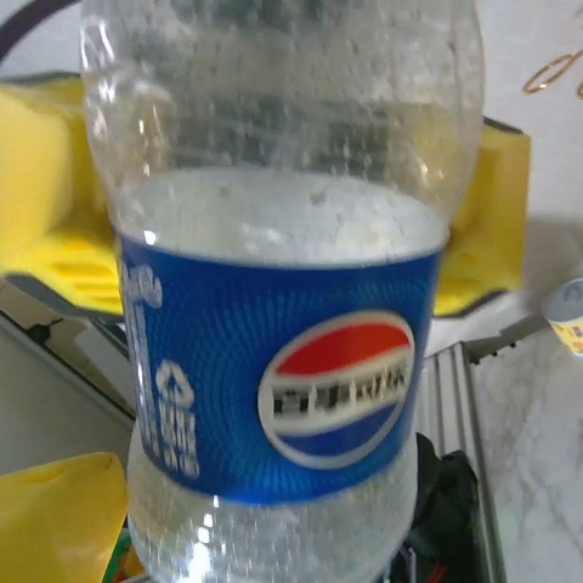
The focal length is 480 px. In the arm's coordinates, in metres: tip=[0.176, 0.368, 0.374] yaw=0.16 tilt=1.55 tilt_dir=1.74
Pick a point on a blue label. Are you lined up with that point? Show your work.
Blue label: pixel (281, 364)
Where the gripper would land if it went straight down: (362, 479)
Gap right in the picture ≈ 0.013 m, ignoring height (the point only appears left of the landing spot because of the viewpoint)
Gap up in the picture ≈ -0.015 m, ignoring height (the point only appears above the landing spot because of the viewpoint)
Picture right, in the arm's axes = (cos(yaw), sin(yaw)) = (cos(0.16), sin(0.16)) = (0.987, 0.159)
Picture up, in the arm's axes = (-sin(yaw), cos(yaw)) = (-0.159, 0.987)
Move = gap right × picture right + gap up × picture up = 0.013 × (0.987, 0.159) + (-0.015) × (-0.159, 0.987) = (0.015, -0.013) m
New position = tip + move = (0.176, 0.368) + (0.015, -0.013) = (0.191, 0.355) m
Distance to move = √(0.015² + (-0.013)²) = 0.01985 m
Lined up (within 0.02 m)? 0.01985 < 0.02, so yes
